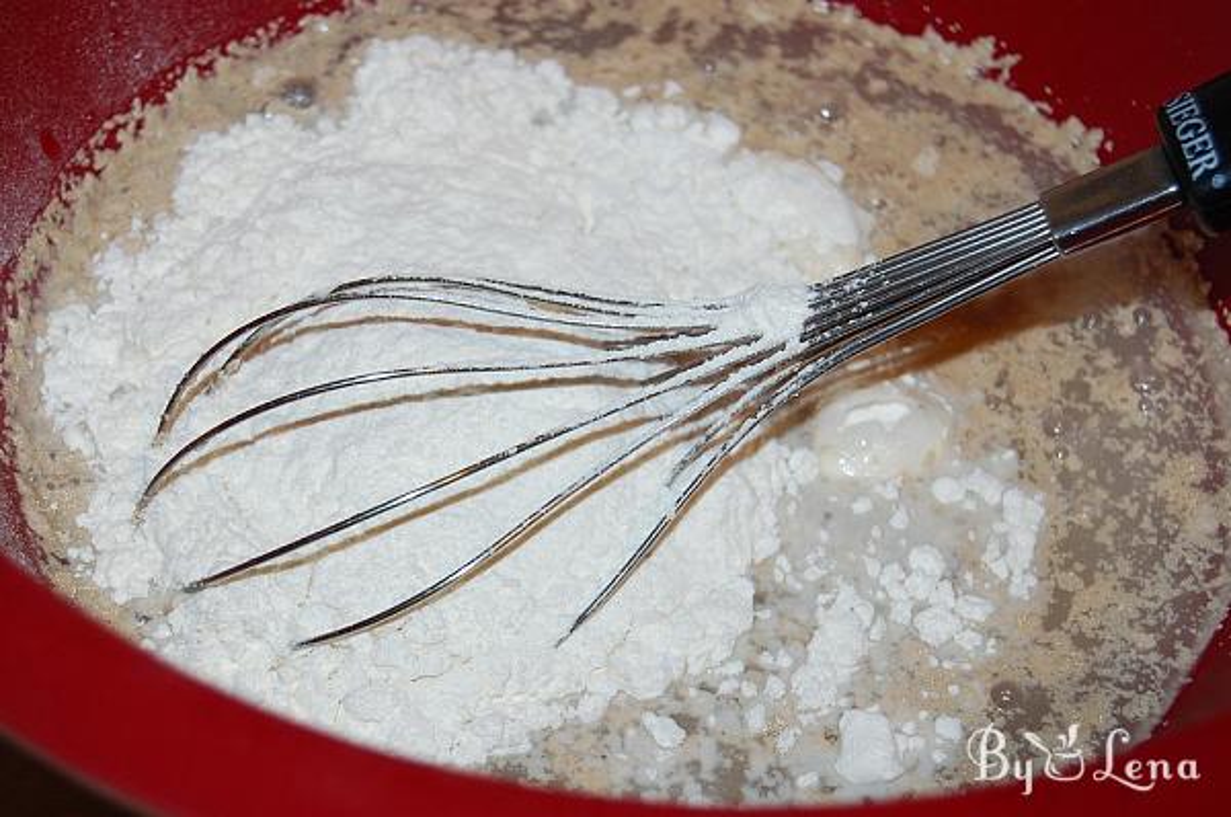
Let me know the depth of the whisk.
[A] 534 millimeters
[B] 343 millimeters
[B] 343 millimeters
What's the depth of the black plastic handle seen at (1201,150) in this frame?
[A] 164 millimeters
[B] 326 millimeters
[B] 326 millimeters
